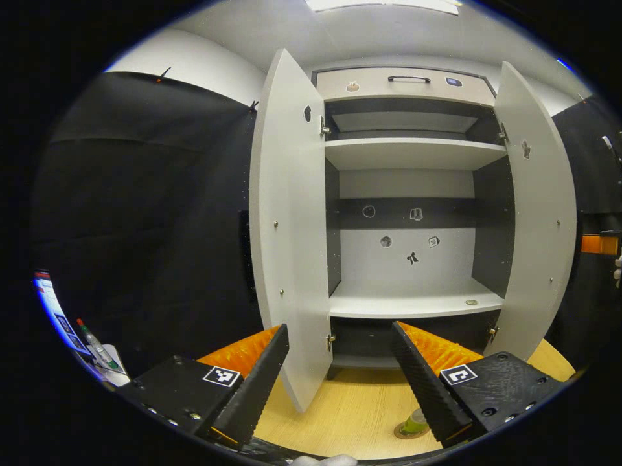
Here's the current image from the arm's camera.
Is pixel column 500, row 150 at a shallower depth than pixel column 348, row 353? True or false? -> True
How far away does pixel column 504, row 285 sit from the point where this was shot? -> Pixel column 504, row 285 sits about 34.0 cm away.
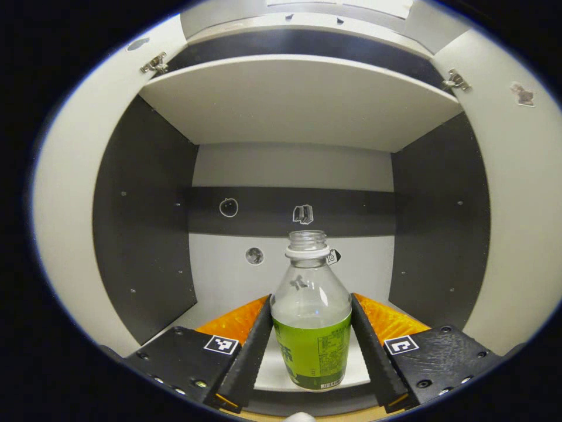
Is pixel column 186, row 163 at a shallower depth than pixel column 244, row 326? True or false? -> False
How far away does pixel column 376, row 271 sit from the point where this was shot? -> Pixel column 376, row 271 sits about 37.7 cm away.
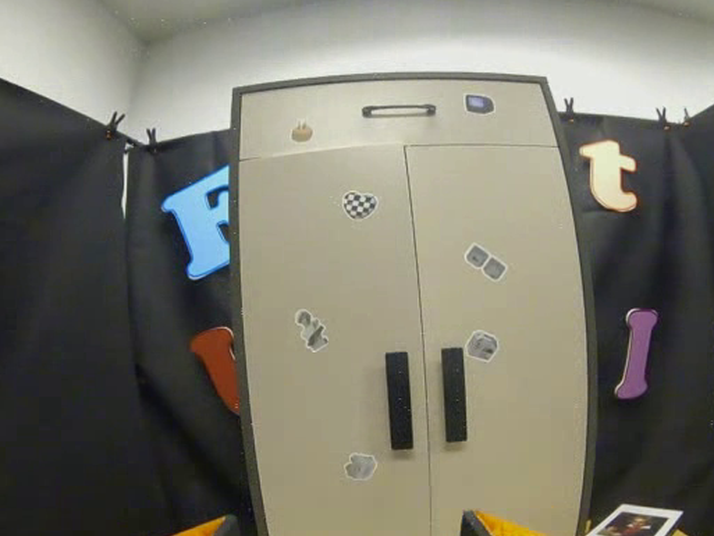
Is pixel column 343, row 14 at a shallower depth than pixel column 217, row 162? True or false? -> False
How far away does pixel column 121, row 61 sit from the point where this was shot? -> Pixel column 121, row 61 sits about 169.1 cm away.
